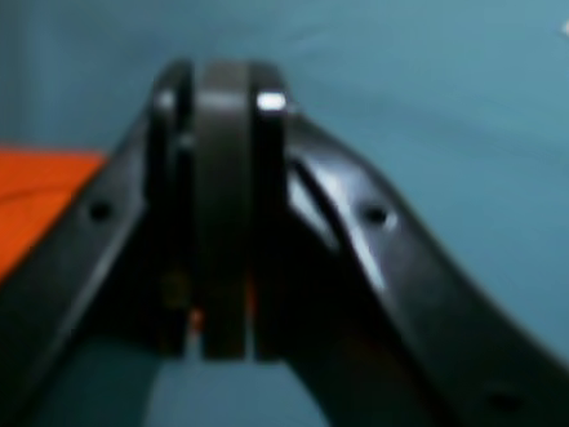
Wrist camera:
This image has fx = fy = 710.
camera range to the surface at x=223, y=418 - 32.2 centimetres
the surface at x=316, y=22 distance from the surface at x=431, y=34 - 7.2 centimetres
lens-to-surface at x=440, y=212 distance - 38.4 centimetres
